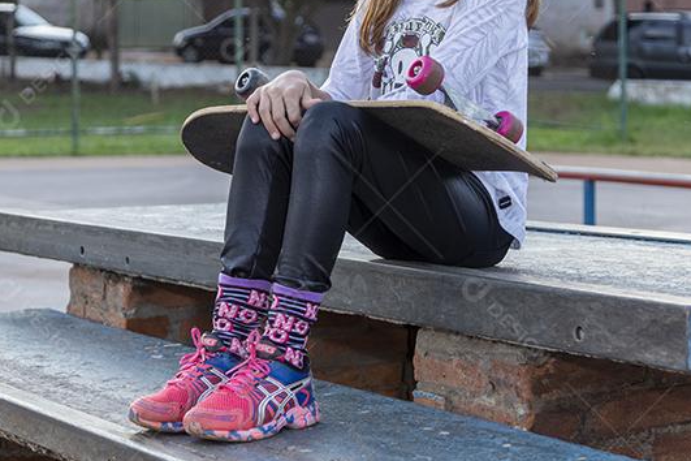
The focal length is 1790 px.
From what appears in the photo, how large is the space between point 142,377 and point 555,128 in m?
19.0

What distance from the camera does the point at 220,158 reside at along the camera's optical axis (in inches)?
154

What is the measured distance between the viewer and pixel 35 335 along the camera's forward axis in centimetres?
433

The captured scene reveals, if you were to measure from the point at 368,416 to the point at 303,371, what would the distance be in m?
0.18

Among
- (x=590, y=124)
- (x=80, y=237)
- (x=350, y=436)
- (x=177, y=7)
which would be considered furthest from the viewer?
(x=177, y=7)

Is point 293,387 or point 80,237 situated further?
point 80,237

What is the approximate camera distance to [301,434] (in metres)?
3.11

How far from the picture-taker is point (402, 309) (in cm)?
347

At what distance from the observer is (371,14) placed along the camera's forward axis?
384 cm

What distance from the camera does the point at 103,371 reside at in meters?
3.77

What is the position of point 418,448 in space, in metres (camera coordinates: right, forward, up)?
(0.12, 2.97, -0.36)

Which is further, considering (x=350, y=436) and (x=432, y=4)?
(x=432, y=4)

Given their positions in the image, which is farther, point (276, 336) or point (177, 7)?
point (177, 7)

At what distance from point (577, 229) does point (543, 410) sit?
1498mm

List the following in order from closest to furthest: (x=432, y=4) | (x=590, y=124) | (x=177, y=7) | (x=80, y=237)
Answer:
1. (x=432, y=4)
2. (x=80, y=237)
3. (x=590, y=124)
4. (x=177, y=7)

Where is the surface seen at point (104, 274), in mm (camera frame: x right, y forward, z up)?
(-634, 4737, -115)

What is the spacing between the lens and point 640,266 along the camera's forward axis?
360 cm

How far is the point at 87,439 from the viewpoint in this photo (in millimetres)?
3158

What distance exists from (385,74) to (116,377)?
84 centimetres

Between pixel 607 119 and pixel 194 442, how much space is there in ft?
69.5

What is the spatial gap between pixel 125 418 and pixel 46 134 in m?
18.6

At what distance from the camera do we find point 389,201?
3399 millimetres

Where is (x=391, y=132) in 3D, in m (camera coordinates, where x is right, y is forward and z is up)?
(0.08, 3.32, 0.18)
